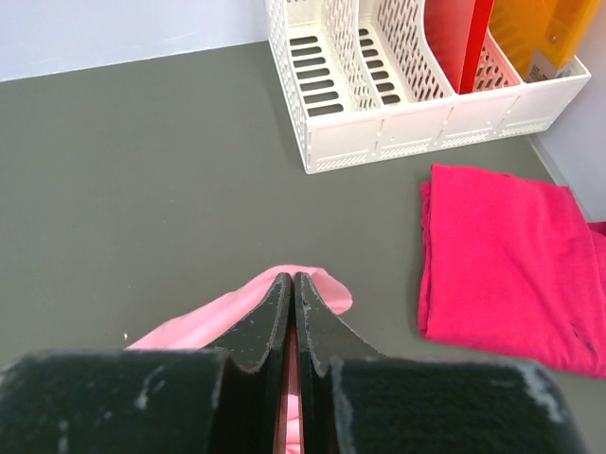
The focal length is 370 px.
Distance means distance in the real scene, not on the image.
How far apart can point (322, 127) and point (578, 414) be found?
0.36 m

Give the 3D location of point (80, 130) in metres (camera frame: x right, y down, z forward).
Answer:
(-0.290, -0.130, 0.480)

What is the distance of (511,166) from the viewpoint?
45.9 cm

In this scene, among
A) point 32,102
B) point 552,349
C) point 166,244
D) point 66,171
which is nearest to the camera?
point 552,349

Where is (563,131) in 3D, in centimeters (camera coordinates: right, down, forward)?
(33.6, -12.7, 47.3)

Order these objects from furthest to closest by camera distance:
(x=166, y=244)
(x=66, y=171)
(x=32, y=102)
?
1. (x=32, y=102)
2. (x=66, y=171)
3. (x=166, y=244)

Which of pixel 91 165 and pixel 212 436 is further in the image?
pixel 91 165

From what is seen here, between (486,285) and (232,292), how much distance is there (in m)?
0.25

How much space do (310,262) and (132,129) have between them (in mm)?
297

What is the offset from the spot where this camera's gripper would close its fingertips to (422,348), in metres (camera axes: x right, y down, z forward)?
(0.121, 0.096, 0.212)

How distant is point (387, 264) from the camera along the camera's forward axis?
1.311 feet

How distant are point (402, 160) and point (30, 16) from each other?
0.50 meters

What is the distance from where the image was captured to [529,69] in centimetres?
44.0

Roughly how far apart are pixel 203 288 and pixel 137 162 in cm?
19.1

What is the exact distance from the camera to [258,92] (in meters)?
0.51

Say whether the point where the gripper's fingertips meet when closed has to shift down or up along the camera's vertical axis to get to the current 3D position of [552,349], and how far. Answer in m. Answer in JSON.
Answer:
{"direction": "down", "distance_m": 0.087}

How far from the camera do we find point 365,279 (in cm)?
39.2

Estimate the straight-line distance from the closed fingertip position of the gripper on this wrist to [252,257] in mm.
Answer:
259

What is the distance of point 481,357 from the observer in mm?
355

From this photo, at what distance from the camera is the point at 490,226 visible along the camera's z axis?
0.39 metres

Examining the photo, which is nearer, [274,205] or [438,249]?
[438,249]

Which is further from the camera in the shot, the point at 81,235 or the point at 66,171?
the point at 66,171

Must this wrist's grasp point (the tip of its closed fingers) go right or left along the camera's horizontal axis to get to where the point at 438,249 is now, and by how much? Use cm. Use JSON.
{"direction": "right", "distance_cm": 14.1}

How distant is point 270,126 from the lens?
0.49m

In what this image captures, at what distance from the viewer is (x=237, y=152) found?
1.526 feet

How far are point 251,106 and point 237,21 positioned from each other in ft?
0.45

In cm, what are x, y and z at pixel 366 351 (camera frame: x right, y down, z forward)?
(1.3, 2.5, 7.6)
